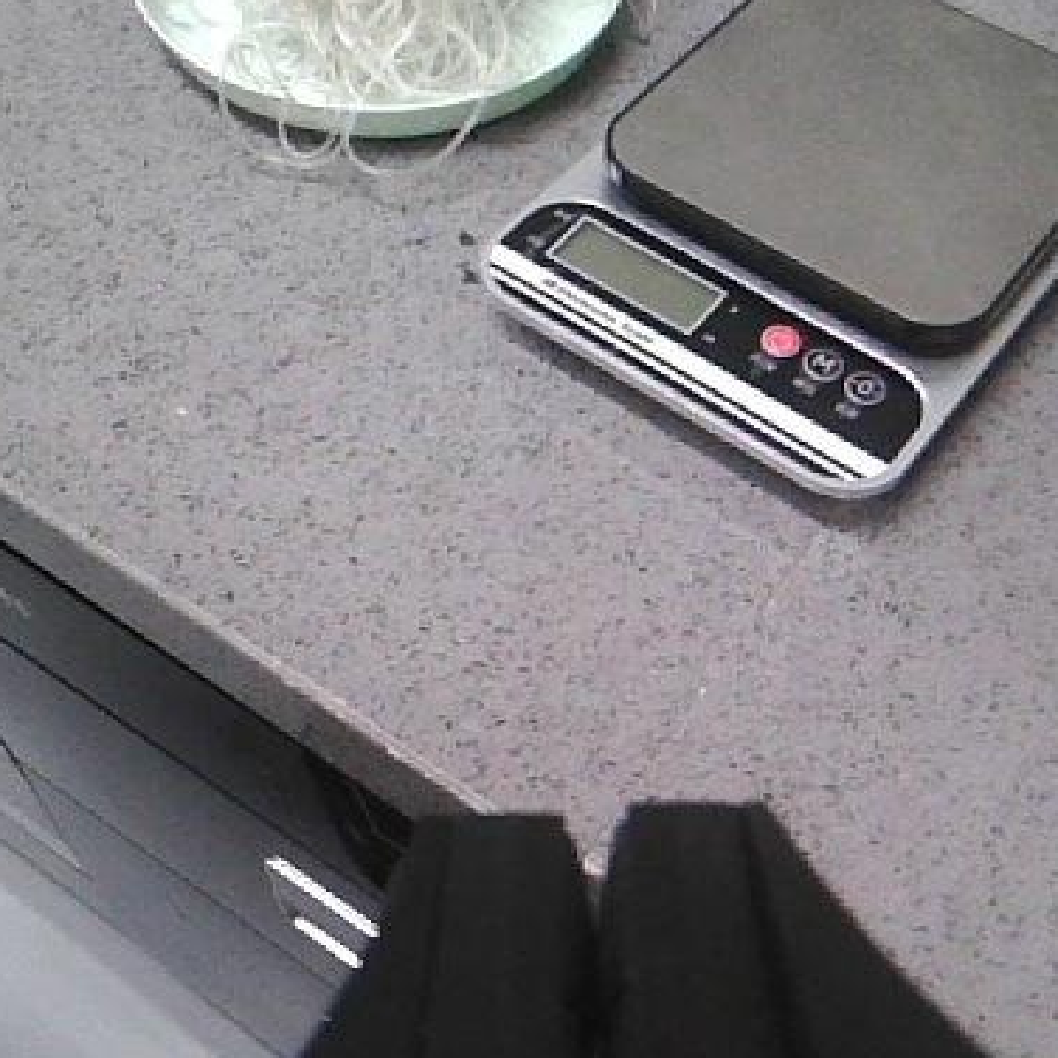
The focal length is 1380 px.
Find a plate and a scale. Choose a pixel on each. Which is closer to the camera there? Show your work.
Plate: at (566, 7), depth ≈ 51.5 cm
Scale: at (811, 232), depth ≈ 42.0 cm
Comparison: 42.0 < 51.5
Closer: scale
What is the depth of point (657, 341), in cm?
41.1
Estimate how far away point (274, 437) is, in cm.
41.0
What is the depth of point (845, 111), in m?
0.451
